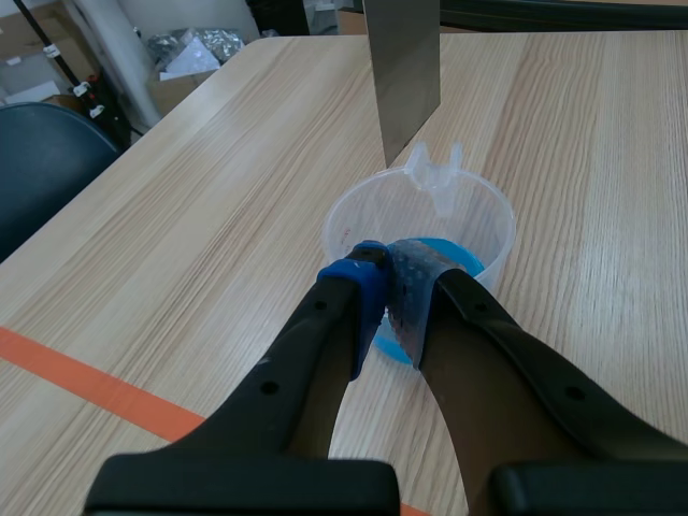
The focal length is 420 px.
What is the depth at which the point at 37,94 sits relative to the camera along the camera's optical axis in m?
1.969

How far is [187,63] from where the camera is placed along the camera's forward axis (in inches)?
79.52

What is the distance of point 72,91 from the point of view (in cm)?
183.8

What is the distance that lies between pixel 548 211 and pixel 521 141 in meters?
0.091

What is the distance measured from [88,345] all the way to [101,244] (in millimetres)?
115

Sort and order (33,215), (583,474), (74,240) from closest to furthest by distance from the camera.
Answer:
(583,474)
(74,240)
(33,215)

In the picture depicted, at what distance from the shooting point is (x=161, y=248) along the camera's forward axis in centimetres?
36.7

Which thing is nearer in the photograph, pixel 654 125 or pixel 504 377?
pixel 504 377

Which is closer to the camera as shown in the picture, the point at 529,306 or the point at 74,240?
the point at 529,306

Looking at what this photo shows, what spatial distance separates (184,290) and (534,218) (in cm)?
27.2

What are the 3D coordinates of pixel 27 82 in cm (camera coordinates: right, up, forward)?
(-148.2, 85.0, 193.7)

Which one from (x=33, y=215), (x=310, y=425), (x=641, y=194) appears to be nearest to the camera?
(x=310, y=425)

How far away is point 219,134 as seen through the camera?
0.479 m

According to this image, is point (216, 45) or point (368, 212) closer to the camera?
point (368, 212)

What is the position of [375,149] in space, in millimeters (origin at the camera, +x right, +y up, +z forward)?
(27, 111, 406)

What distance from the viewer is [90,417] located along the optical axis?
0.888ft

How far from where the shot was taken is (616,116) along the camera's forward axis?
0.373 meters

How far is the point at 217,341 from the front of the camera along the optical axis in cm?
29.2

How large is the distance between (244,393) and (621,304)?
264 mm

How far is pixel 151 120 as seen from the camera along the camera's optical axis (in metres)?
2.167

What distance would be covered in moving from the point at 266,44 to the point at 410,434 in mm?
605

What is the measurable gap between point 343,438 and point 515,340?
18.0cm

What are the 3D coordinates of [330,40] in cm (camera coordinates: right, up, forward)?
(-2.4, 32.1, 59.8)
